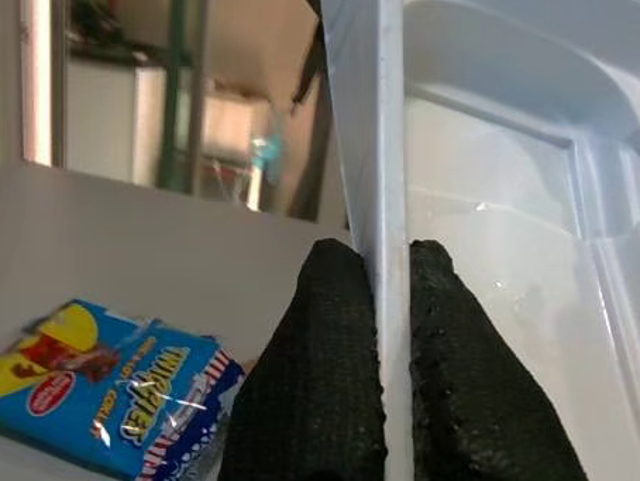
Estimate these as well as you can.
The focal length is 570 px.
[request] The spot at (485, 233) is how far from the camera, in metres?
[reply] 0.14 metres
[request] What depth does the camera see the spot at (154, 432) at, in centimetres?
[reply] 31 centimetres
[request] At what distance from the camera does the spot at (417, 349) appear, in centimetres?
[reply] 7 centimetres
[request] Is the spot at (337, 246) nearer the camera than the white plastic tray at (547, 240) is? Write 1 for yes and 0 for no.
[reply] 1
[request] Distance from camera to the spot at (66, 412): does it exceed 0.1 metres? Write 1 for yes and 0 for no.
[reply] 1
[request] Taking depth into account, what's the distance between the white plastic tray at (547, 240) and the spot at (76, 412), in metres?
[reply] 0.26 metres
